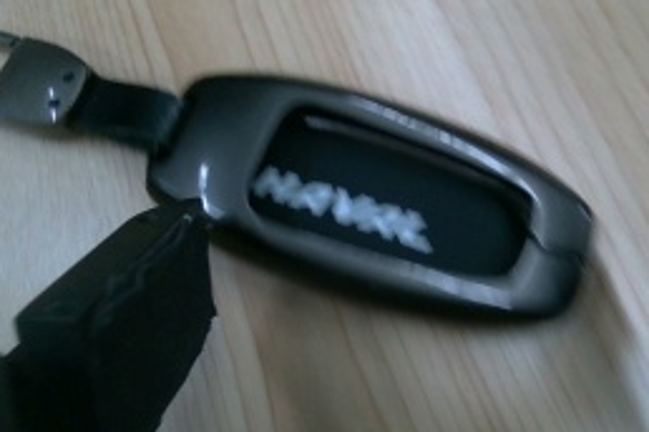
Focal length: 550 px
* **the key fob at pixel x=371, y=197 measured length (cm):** 9.2
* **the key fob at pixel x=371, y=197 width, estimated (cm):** 3.8
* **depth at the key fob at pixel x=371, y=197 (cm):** 11.8
